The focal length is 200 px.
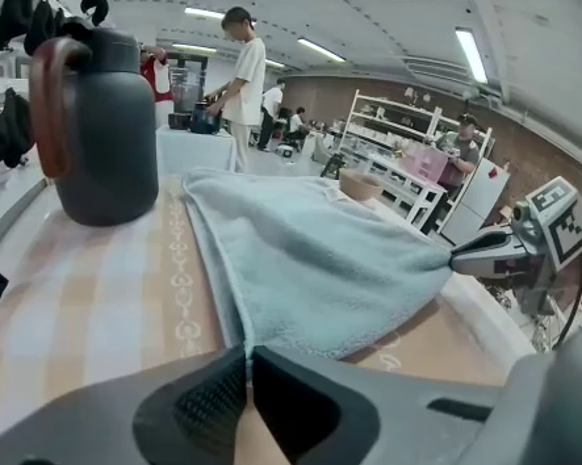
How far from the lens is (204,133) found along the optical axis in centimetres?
146.8

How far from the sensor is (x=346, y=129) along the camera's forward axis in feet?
15.298

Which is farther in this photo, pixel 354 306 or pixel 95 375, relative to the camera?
pixel 354 306

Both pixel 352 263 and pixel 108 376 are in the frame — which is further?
pixel 352 263

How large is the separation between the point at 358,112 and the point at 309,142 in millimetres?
1395

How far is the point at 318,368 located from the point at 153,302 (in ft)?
0.437

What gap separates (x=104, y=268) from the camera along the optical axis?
131mm

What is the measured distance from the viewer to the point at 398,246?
28.7 centimetres

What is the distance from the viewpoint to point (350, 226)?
28.9 centimetres

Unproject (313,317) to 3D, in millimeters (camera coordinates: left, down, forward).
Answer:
(-20, 68, 154)

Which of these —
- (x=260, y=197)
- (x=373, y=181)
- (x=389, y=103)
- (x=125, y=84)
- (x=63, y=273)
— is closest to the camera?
(x=63, y=273)

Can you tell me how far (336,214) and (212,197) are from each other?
0.182 metres

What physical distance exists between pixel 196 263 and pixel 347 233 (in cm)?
19.4

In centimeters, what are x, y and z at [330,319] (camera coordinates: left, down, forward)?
(-3.4, 7.1, 15.7)

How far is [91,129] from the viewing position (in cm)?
11.5

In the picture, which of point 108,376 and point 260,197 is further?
point 260,197

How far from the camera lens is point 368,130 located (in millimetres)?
4285

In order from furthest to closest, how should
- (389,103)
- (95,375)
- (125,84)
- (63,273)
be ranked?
(389,103)
(125,84)
(63,273)
(95,375)

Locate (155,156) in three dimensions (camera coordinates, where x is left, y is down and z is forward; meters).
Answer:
(0.171, -0.104, 0.214)

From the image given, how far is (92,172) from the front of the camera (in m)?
0.134

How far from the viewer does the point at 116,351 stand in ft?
0.283

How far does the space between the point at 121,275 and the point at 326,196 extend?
353 millimetres

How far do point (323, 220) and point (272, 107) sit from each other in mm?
4575
